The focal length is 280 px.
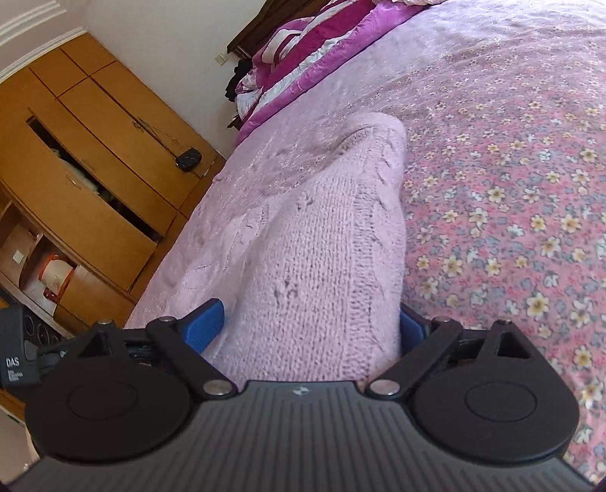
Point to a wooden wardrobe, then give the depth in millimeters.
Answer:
(75, 170), 1562 millimeters

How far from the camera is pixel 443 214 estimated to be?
0.160 meters

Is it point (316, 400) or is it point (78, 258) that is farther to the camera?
point (78, 258)

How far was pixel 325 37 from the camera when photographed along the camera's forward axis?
1.222 meters

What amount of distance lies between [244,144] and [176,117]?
178.1cm

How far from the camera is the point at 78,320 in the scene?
1.565 metres

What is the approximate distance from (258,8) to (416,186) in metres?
2.199

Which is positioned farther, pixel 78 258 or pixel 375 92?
pixel 78 258

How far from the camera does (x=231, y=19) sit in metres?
1.681

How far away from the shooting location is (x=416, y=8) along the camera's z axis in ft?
2.362

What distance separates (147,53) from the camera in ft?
6.541

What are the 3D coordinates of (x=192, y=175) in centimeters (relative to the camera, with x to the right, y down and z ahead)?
(-100.1, -56.7, 243.0)

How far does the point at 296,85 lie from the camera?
1.066 meters

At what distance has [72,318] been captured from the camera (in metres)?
1.536

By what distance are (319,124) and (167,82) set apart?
2511 millimetres

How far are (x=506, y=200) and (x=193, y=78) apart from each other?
2.705 meters

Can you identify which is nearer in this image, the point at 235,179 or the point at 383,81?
the point at 383,81

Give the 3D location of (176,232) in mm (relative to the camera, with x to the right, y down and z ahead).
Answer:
(-1000, -46, 2121)
